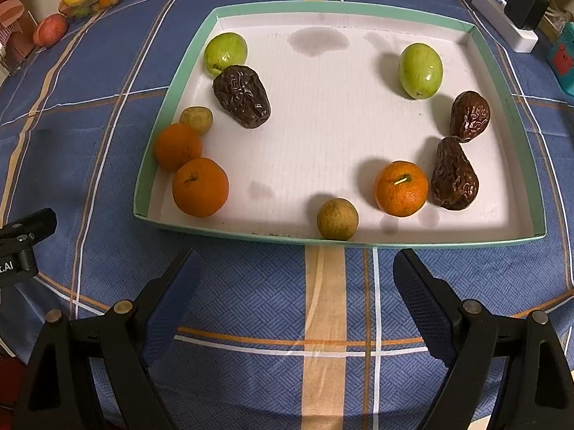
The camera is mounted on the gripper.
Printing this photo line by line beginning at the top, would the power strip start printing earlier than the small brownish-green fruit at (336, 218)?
Yes.
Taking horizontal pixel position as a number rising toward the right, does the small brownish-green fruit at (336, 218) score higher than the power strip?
No.
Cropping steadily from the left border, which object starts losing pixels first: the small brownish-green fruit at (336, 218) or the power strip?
The small brownish-green fruit.
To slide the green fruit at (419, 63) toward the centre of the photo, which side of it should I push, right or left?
Right.
